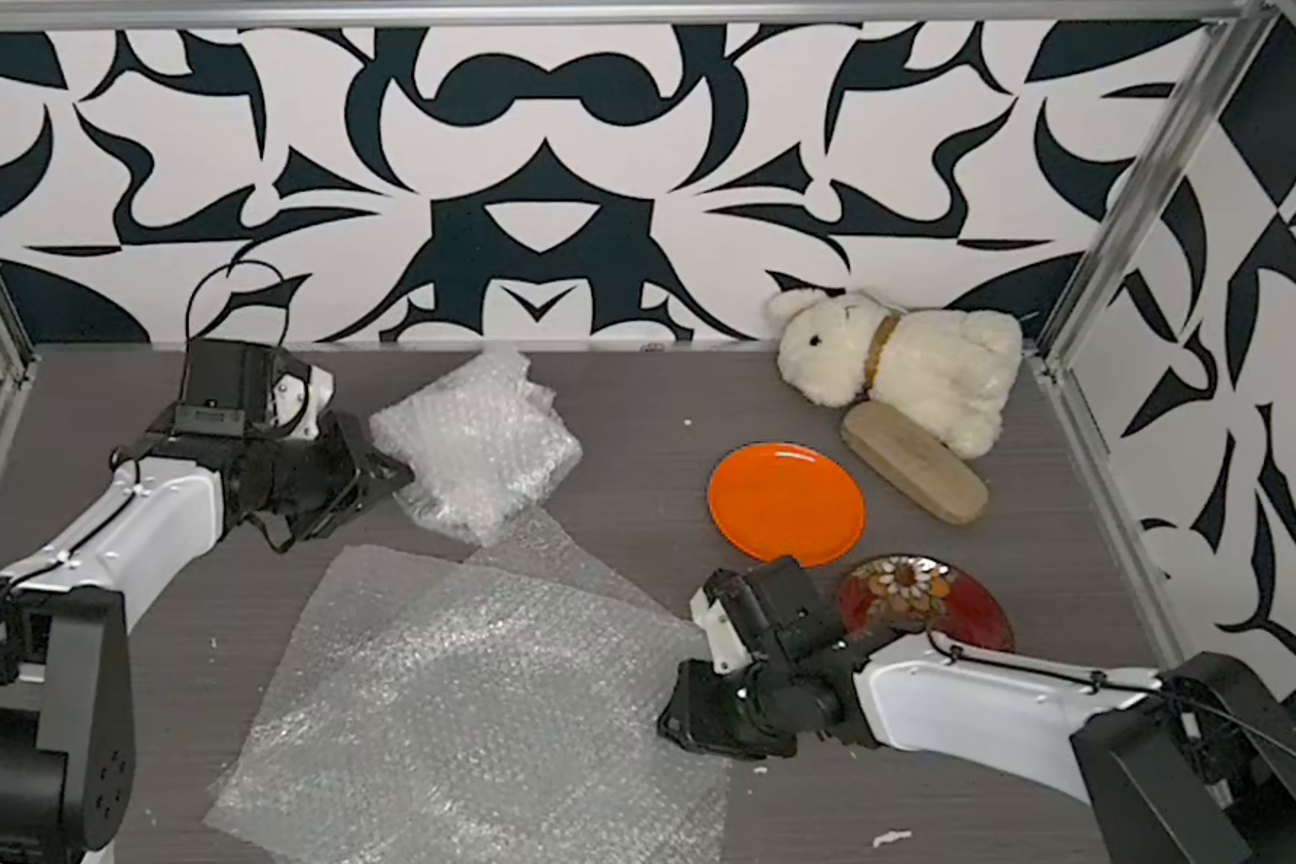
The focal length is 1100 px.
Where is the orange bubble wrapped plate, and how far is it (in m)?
(788, 504), 1.088 m
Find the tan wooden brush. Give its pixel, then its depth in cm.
(918, 465), 109.2 cm
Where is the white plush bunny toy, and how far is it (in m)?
(948, 372), 1.093 m
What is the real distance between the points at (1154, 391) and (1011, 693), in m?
0.70
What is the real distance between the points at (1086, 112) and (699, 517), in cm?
53.1
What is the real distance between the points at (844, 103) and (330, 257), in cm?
53.9
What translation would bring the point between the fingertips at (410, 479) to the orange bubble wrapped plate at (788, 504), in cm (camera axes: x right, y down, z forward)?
36.3, 2.7, 14.4
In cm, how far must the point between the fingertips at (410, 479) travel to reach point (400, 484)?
2.6
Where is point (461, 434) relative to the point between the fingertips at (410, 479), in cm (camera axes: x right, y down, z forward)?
4.4, -3.8, -1.4
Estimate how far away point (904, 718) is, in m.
0.65
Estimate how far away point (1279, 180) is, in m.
0.93
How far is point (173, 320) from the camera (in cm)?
124.2
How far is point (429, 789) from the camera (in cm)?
89.7
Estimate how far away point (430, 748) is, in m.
0.93
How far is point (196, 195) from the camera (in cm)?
112.2
